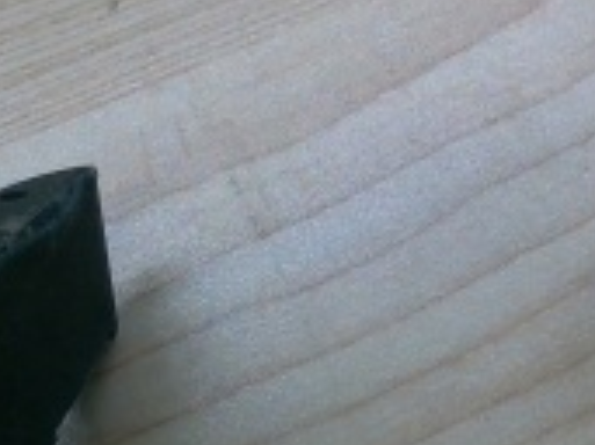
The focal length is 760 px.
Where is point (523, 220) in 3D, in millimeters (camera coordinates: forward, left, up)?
(104, -32, 0)

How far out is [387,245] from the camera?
0.104 metres

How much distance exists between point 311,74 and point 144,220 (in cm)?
3.4

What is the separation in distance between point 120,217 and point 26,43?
35mm

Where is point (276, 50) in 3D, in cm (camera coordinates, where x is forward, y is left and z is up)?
(11.9, 0.3, 2.7)

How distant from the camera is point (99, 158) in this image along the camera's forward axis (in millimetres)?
113

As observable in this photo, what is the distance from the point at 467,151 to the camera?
0.359 ft

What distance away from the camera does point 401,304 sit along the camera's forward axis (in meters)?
0.101

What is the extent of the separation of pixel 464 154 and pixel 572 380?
0.036 metres

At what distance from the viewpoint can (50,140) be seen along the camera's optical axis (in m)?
0.115

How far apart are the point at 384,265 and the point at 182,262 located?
0.028m

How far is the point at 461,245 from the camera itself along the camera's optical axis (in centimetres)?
10.3

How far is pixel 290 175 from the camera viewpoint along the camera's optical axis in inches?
4.32

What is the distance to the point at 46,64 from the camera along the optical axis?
0.121m

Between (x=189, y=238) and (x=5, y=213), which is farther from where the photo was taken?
(x=189, y=238)

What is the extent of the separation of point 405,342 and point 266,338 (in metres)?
0.018

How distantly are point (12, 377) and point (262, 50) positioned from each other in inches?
2.66

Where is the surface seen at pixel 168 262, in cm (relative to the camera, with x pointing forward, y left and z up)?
(10.5, 1.7, -0.5)

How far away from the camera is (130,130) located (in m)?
0.115

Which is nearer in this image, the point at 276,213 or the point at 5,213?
the point at 5,213
